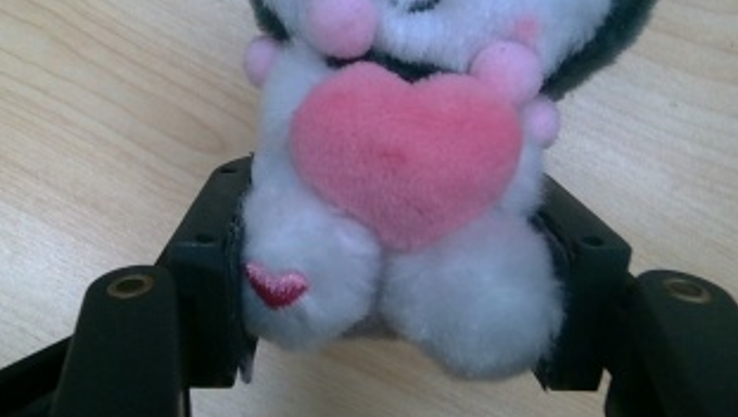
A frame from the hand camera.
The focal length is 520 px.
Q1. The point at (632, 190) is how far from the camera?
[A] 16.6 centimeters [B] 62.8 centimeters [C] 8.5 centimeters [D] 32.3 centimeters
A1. [A] 16.6 centimeters

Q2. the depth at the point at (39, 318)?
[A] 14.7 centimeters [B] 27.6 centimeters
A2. [A] 14.7 centimeters

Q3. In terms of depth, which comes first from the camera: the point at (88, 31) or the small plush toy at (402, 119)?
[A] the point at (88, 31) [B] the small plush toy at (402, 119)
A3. [B] the small plush toy at (402, 119)

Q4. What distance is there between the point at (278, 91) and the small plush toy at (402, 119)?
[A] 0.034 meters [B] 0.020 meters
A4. [B] 0.020 meters

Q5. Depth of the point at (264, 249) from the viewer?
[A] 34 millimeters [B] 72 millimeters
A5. [B] 72 millimeters

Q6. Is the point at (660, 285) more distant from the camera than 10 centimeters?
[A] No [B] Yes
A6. [A] No

